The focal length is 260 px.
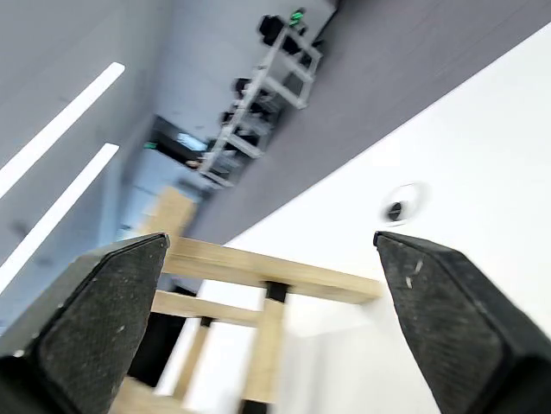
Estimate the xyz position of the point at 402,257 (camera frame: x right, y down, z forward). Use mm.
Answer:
(39, 15, 80)

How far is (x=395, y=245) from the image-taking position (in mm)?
87

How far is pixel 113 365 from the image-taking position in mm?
71

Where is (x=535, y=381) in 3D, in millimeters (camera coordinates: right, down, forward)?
(55, 37, 52)

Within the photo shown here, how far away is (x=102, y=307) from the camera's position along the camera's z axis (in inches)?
2.63

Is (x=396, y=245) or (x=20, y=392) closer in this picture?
(x=20, y=392)

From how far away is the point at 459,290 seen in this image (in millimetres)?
60

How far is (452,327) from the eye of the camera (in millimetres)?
65

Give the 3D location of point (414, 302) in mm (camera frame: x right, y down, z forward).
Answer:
(41, 28, 77)

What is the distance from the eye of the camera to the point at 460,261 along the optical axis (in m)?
0.063

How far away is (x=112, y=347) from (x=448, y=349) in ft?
0.293

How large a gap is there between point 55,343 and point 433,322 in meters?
0.095

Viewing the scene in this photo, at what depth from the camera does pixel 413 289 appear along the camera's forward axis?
0.076 m

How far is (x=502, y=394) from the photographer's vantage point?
0.057 metres

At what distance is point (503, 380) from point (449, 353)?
0.011 metres

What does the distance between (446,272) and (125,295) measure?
8.6 centimetres

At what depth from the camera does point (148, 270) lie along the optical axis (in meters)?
0.077

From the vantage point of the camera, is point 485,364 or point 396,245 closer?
point 485,364
